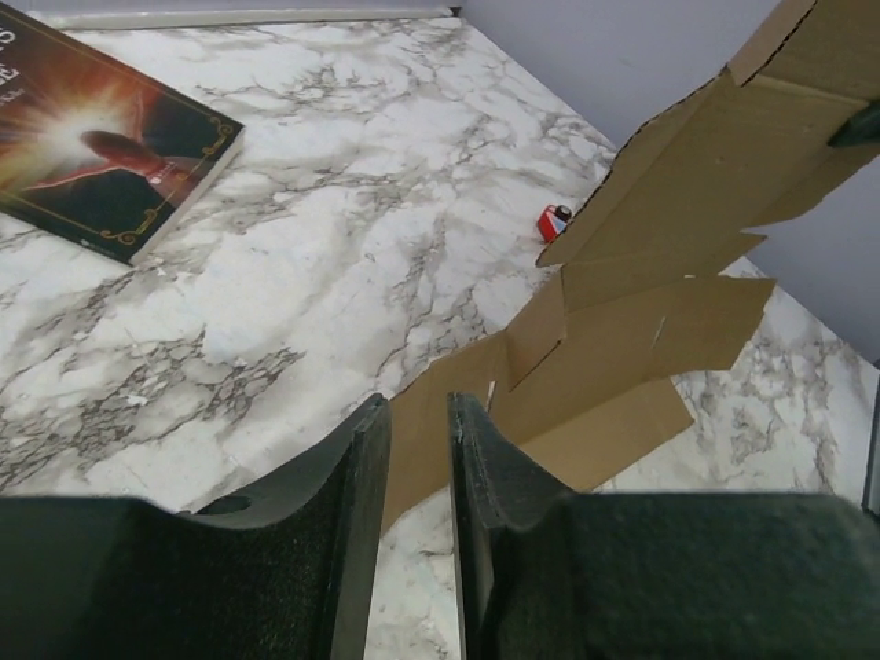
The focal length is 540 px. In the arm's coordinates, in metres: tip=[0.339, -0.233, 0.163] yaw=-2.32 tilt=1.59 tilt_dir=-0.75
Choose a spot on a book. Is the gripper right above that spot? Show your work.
Book: pixel (107, 154)
Going straight down, the gripper lands at: (309, 570)
Offset right in the image ≈ -0.168 m
Offset up in the image ≈ 0.228 m
Image right, in the arm's axes = (cos(yaw), sin(yaw)) = (cos(-2.32), sin(-2.32)) = (-0.681, -0.732)
Image up, in the arm's axes = (-sin(yaw), cos(yaw)) = (0.732, -0.681)
Move = offset right * image right + offset up * image up = -0.168 * (-0.681, -0.732) + 0.228 * (0.732, -0.681) = (0.281, -0.032) m
Goal = tip + move = (0.339, -0.233) + (0.281, -0.032) = (0.620, -0.265) m
Distance to move = sqrt(0.281^2 + (-0.032)^2) = 0.283 m
Lined up (within 0.02 m)? 0.283 >= 0.02, so no
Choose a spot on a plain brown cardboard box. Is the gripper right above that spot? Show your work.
Plain brown cardboard box: pixel (637, 310)
Going straight down, the gripper lands at: (309, 570)
Offset right in the image ≈ 0.149 m
Offset up in the image ≈ 0.130 m
Image right, in the arm's axes = (cos(yaw), sin(yaw)) = (cos(-2.32), sin(-2.32)) = (-0.681, -0.732)
Image up, in the arm's axes = (-sin(yaw), cos(yaw)) = (0.732, -0.681)
Move = offset right * image right + offset up * image up = 0.149 * (-0.681, -0.732) + 0.130 * (0.732, -0.681) = (-0.006, -0.198) m
Goal = tip + move = (0.339, -0.233) + (-0.006, -0.198) = (0.333, -0.431) m
Distance to move = sqrt((-0.006)^2 + (-0.198)^2) = 0.198 m
Lined up (within 0.02 m)? 0.198 >= 0.02, so no
